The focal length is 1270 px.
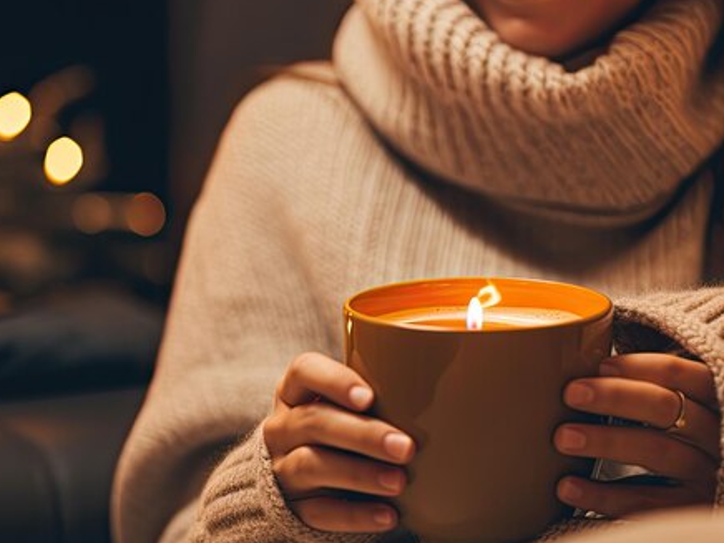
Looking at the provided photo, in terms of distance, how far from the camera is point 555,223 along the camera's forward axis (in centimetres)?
98

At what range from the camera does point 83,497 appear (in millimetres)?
1226

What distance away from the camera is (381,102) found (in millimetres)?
999

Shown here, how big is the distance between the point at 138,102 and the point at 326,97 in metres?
1.78

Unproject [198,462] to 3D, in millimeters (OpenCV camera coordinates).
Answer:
(-126, 147, 974)

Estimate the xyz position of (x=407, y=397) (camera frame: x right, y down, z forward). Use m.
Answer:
(0.02, 0.06, 0.56)

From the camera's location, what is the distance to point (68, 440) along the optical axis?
4.22 feet

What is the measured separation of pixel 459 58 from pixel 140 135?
199cm

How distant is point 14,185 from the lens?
2.29 m

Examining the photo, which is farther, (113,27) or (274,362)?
(113,27)

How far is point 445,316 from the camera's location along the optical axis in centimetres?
62

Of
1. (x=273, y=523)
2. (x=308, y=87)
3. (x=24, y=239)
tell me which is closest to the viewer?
(x=273, y=523)

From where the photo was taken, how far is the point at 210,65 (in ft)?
8.30

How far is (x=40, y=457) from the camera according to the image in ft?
4.07

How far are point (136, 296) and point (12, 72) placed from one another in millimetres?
564

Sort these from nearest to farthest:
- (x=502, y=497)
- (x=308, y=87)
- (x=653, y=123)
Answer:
(x=502, y=497), (x=653, y=123), (x=308, y=87)

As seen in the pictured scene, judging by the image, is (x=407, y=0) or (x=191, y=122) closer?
(x=407, y=0)

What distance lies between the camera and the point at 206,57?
2.55 m

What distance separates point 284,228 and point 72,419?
0.45 m

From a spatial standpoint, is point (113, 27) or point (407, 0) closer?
point (407, 0)

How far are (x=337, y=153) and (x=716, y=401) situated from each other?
1.51ft

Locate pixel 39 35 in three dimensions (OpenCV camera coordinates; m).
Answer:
(-0.69, -0.50, 2.71)

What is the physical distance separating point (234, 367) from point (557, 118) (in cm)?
31
